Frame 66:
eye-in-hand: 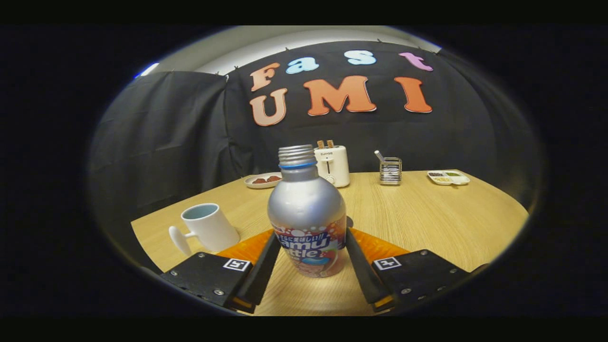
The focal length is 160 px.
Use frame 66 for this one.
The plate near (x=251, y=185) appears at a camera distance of 24 in.
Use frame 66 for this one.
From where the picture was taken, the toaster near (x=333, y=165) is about 20 in away.
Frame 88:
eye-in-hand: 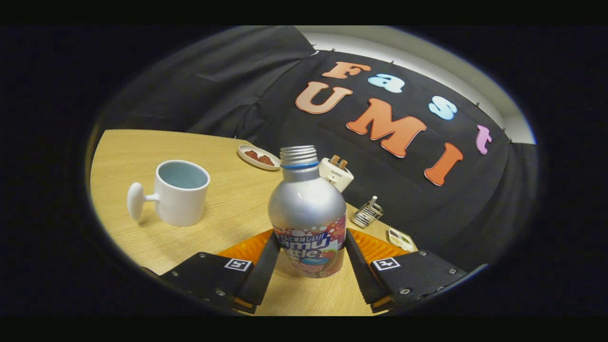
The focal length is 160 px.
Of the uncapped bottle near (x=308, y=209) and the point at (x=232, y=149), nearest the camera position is the uncapped bottle near (x=308, y=209).
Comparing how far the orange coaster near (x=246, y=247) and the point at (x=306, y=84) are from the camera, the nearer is the orange coaster near (x=246, y=247).
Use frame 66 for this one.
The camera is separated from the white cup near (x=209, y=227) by 8 in.
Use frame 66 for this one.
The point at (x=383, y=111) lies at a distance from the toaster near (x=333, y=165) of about 18 in.
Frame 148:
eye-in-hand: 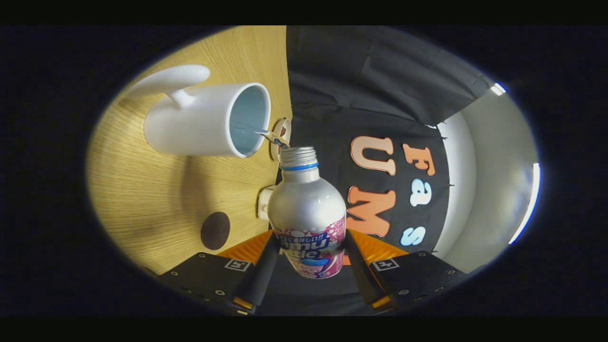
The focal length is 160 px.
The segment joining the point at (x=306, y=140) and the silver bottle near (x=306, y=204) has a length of 32 in.
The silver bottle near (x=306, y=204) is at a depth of 4 in.
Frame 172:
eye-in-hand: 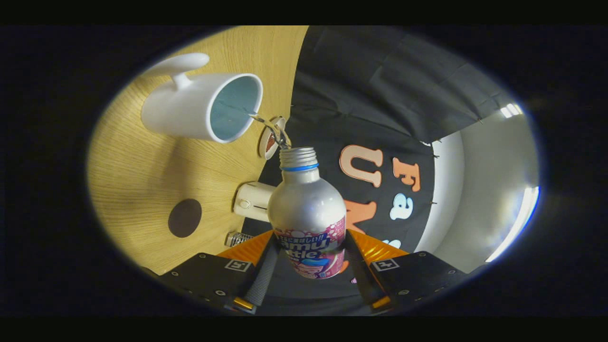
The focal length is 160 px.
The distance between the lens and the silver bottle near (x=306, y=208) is 4 in.
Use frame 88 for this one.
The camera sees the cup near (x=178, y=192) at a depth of 5 in.
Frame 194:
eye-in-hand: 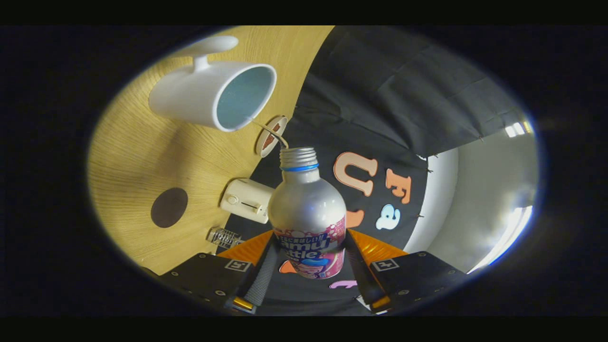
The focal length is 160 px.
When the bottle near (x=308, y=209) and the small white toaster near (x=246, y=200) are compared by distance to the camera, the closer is the bottle.
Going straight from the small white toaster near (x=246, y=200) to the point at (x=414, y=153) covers 48 in.
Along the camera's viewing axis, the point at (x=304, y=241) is 4 in out.
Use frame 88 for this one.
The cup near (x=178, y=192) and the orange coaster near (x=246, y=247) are 5 in apart.
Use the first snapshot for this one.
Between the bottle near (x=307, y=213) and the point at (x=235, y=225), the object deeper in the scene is the point at (x=235, y=225).
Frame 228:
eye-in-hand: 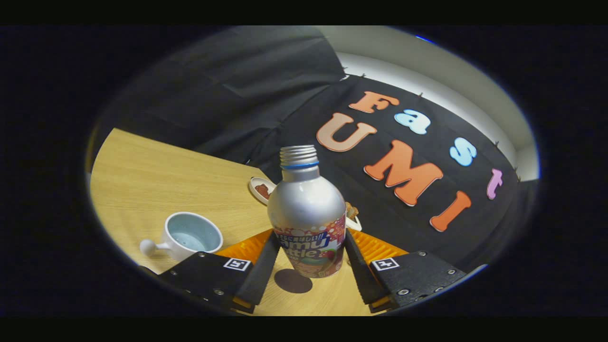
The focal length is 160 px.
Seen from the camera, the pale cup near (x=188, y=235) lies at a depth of 7 in.
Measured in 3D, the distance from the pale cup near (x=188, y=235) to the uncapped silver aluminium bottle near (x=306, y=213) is 9 in.
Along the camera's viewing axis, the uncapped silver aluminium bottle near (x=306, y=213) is 4 in out.
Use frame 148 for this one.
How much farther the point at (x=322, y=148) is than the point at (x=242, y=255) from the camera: 31 in.
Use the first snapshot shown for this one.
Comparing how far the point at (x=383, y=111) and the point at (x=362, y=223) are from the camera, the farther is the point at (x=383, y=111).
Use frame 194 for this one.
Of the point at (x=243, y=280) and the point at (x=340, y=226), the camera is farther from the point at (x=340, y=226).
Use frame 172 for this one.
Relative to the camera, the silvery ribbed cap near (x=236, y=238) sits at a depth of 20 in.
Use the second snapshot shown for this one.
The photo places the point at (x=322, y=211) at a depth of 4 in.
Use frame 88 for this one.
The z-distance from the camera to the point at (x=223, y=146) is 22 in.
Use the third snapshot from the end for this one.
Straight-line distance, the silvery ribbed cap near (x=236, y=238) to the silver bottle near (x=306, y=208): 21 in.
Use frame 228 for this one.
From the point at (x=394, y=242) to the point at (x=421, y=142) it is 25 in.
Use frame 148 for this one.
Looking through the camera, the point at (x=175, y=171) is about 5 in away.
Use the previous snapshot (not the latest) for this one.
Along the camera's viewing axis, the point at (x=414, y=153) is 41 in out.
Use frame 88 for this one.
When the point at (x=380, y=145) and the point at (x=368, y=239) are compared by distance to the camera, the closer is the point at (x=368, y=239).
